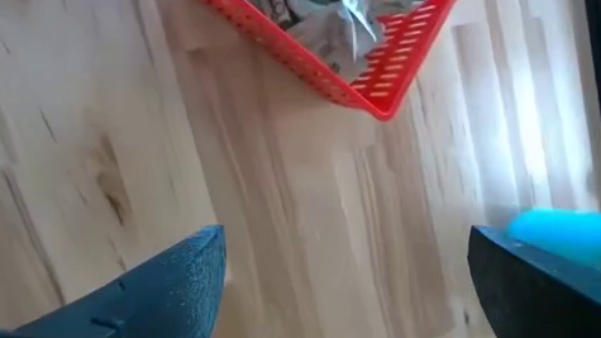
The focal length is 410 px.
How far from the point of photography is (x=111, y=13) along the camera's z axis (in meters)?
0.229

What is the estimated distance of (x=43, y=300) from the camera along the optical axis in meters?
0.218

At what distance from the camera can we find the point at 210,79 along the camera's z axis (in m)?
0.252

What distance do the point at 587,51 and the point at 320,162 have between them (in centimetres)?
32.5

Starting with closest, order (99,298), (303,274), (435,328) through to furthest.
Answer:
1. (99,298)
2. (303,274)
3. (435,328)

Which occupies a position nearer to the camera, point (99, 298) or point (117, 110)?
point (99, 298)

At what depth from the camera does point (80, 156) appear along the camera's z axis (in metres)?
0.224

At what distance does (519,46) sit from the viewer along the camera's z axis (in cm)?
36.3

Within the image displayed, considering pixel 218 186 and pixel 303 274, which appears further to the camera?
pixel 303 274

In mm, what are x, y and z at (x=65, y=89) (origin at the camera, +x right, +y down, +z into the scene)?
(-125, -42, 220)

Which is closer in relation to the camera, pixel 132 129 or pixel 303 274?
pixel 132 129

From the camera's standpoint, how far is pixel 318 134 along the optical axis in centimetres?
28.3

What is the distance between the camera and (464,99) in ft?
1.108

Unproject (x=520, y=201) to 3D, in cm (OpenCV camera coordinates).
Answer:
(20.3, 3.0, 36.8)

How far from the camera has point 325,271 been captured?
0.943ft

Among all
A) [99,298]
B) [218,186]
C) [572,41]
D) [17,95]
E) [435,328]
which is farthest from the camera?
[572,41]

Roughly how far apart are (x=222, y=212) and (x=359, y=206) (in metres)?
0.101

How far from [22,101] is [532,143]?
393 mm

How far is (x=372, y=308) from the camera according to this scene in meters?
0.304

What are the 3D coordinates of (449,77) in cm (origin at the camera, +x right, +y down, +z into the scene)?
(12.2, -7.4, 33.0)

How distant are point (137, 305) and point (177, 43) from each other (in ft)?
0.681

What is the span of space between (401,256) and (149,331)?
0.271 metres

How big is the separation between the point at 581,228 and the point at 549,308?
0.287m
